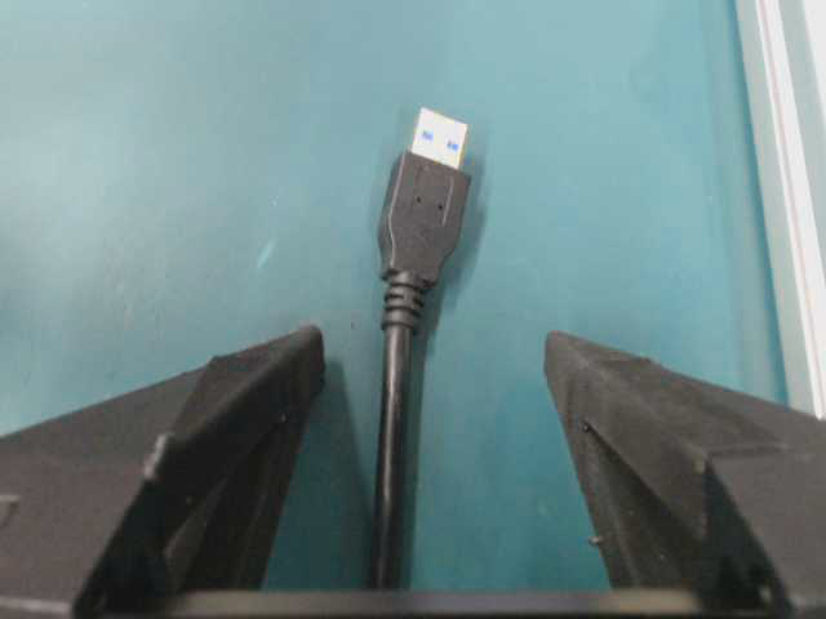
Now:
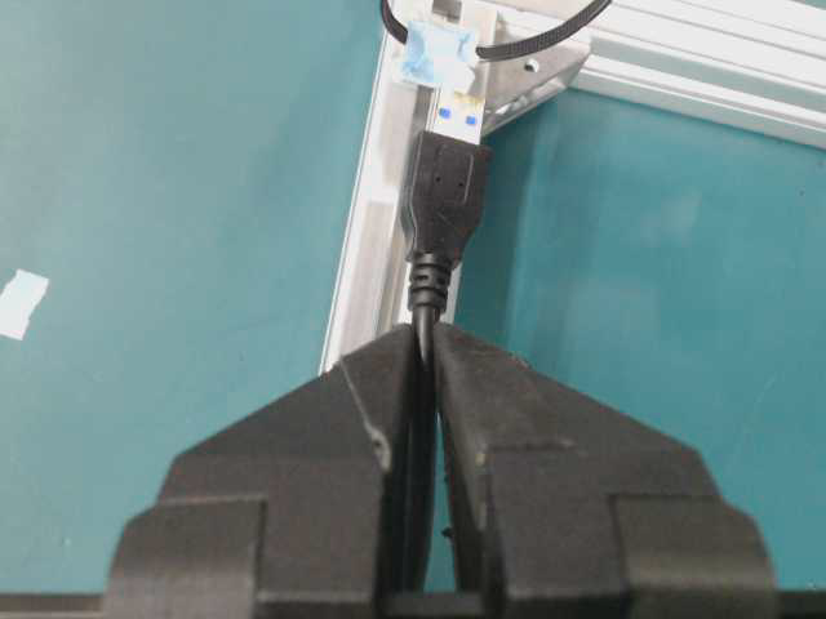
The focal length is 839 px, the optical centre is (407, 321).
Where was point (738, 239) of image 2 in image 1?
out of view
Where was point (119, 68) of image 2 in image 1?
out of view
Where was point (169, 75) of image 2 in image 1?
out of view
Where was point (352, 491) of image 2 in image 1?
moved
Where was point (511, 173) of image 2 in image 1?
out of view
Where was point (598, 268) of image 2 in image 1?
out of view
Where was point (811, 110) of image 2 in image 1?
out of view
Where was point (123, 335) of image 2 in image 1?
[551, 229]
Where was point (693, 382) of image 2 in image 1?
out of view
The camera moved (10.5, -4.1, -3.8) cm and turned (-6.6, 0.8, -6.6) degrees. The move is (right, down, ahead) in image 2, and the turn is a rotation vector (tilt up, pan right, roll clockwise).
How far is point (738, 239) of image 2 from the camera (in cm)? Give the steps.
In image 1: out of view, so can't triangulate
Depth ≈ 25.6 cm
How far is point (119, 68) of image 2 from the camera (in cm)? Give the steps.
In image 1: out of view, so can't triangulate
Depth ≈ 23.5 cm
